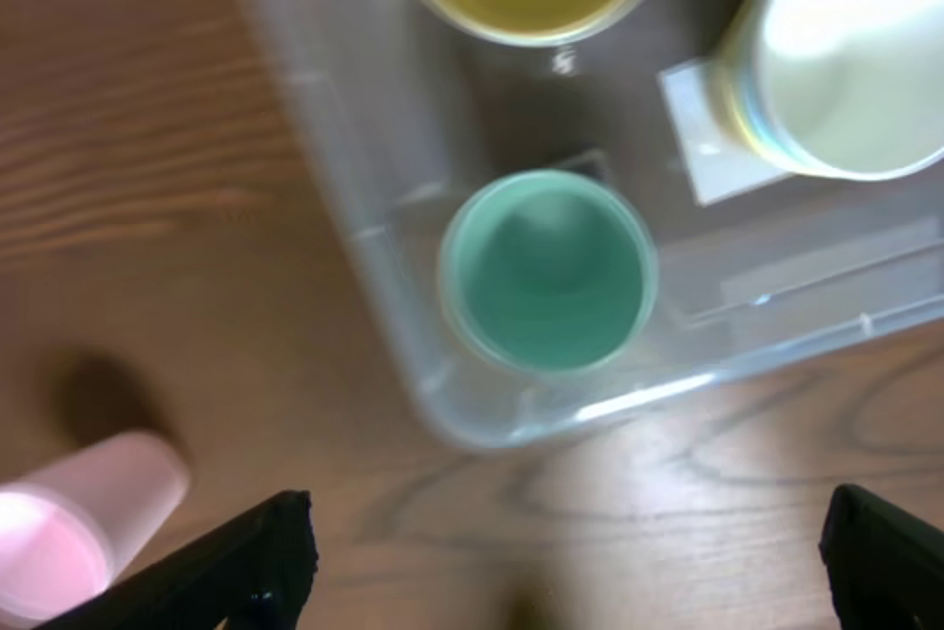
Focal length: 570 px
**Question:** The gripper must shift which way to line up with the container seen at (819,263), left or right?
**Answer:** right

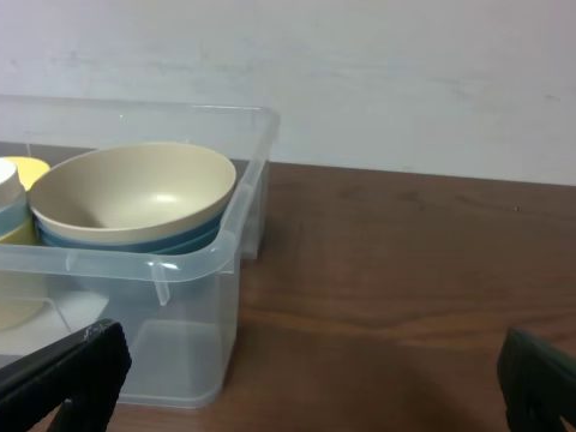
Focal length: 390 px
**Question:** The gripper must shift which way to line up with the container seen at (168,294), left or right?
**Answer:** left

